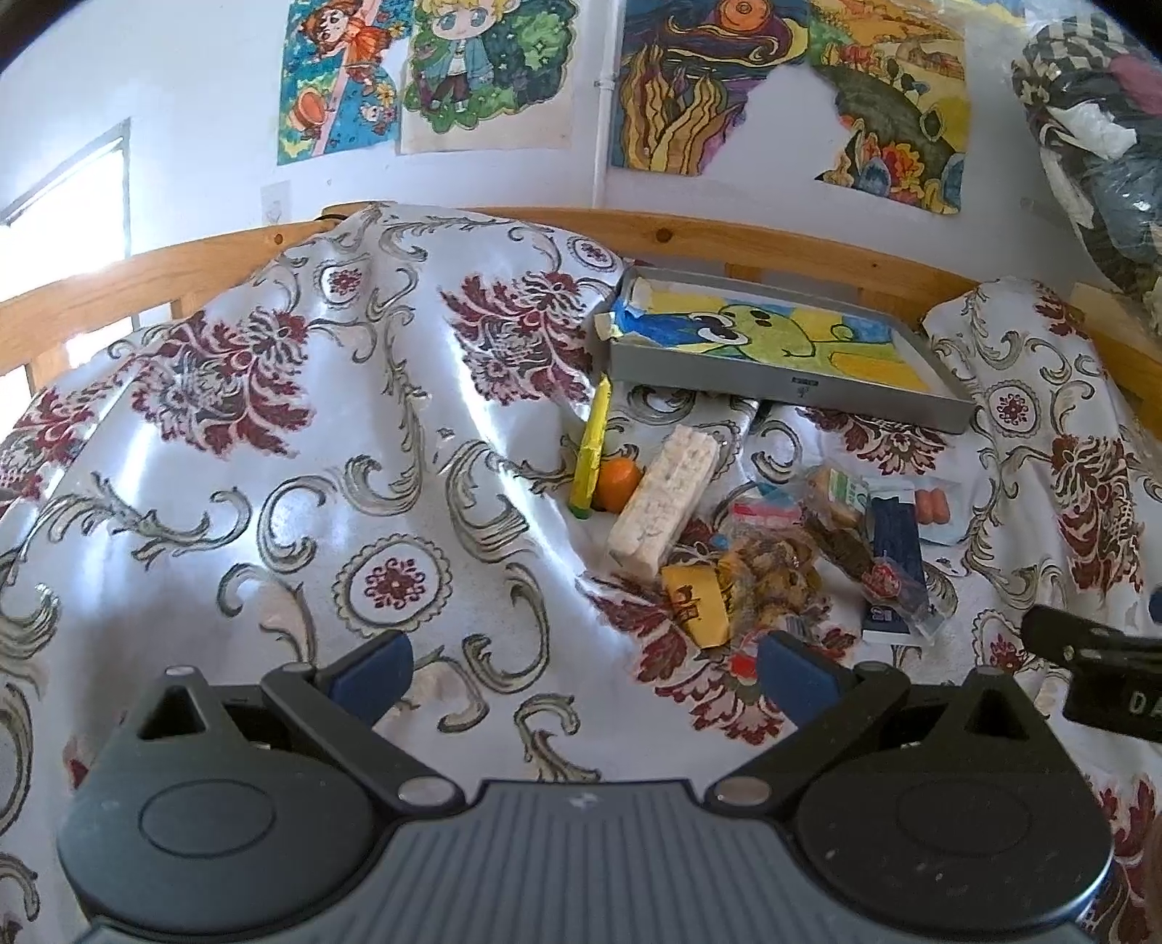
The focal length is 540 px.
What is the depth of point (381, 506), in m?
0.325
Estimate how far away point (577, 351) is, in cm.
46.8
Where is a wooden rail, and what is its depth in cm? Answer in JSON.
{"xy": [727, 237], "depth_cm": 60.7}
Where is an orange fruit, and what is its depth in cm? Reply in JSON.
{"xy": [618, 483], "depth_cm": 36.3}
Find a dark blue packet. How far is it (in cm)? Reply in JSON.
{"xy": [895, 560], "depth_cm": 31.2}
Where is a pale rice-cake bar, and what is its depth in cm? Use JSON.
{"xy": [665, 502], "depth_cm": 33.7}
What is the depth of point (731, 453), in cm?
39.0
